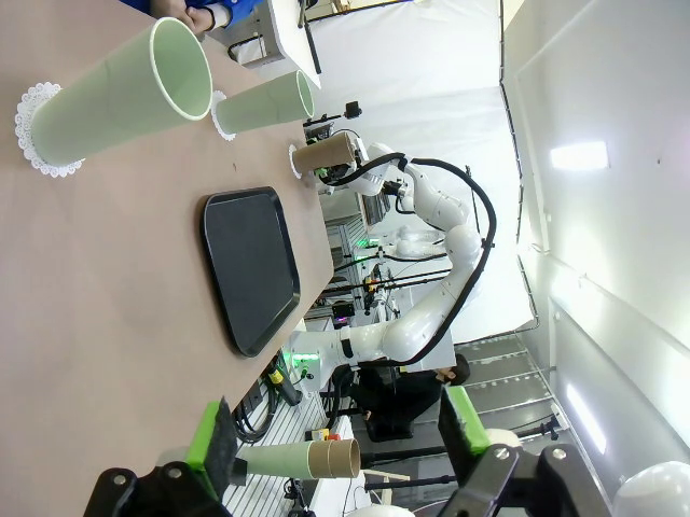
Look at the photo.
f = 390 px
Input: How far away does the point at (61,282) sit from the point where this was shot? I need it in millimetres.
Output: 277
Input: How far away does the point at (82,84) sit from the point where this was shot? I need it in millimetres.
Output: 228
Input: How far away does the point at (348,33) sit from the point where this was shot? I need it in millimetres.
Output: 2867
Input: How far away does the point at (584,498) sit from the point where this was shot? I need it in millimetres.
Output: 73
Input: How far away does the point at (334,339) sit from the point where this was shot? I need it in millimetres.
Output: 1101
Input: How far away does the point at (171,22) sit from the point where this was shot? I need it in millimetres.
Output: 235
